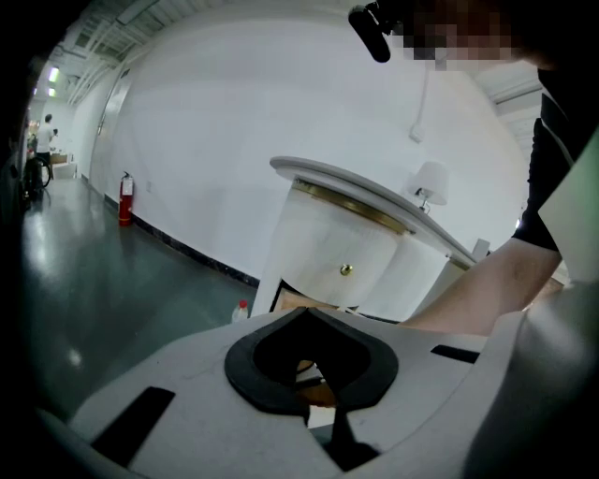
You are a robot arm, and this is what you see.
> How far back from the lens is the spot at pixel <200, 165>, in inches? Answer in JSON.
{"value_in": 28.8}
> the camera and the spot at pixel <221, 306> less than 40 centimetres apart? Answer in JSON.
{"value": false}
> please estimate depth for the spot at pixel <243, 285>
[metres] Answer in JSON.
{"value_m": 0.866}
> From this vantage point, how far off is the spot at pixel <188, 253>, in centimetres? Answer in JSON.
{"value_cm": 87.9}
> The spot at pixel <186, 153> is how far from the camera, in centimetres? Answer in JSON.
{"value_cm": 71.4}
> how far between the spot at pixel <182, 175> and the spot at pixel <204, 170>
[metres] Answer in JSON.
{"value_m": 0.209}
